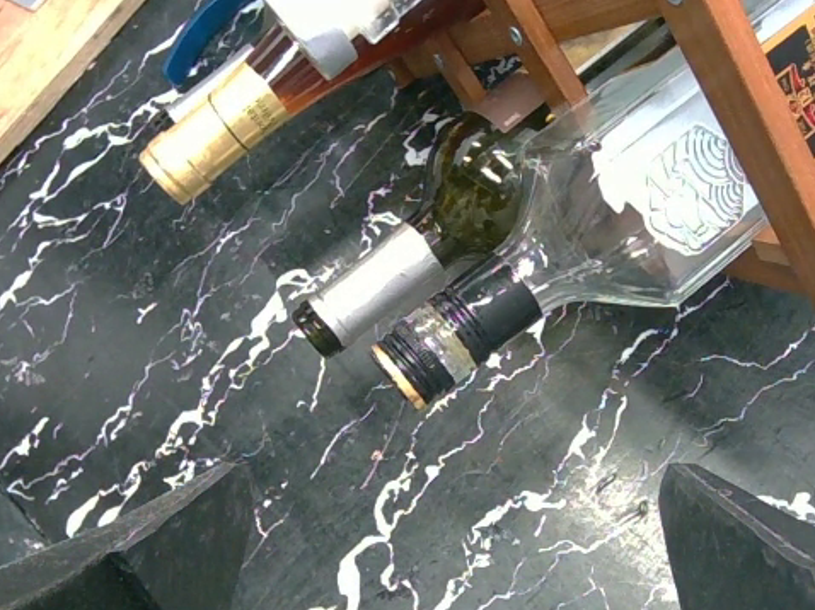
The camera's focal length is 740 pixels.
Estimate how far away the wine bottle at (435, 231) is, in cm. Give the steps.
Real size ≈ 12.4 cm
Edges: (334, 353), (512, 139)
Size in pixels = √((512 − 334)² + (353 − 139)²) = 278 px
Depth = focal length × real size / size in pixels = 740 × 12.4 / 278 = 33.0 cm
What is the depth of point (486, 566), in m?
0.37
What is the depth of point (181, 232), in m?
0.47
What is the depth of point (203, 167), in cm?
31.6
